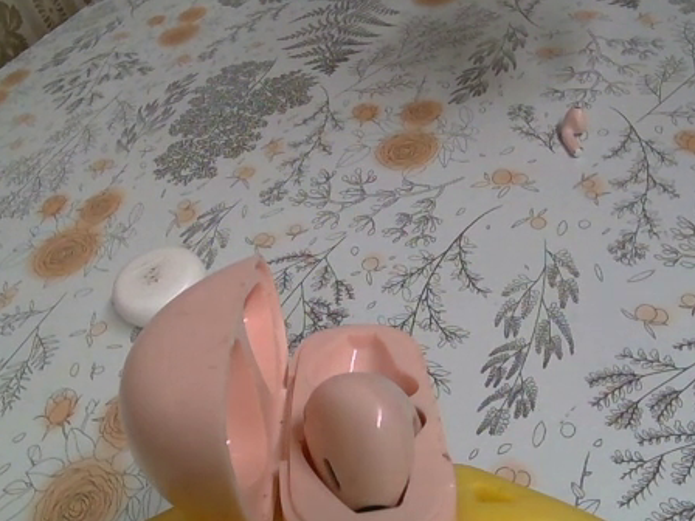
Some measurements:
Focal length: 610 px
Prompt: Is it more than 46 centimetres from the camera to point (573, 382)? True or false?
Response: False.

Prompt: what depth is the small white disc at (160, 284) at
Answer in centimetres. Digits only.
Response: 30.6

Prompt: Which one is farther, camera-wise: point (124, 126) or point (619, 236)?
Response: point (124, 126)

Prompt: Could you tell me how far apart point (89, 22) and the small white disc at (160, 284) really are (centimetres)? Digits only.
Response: 45.6

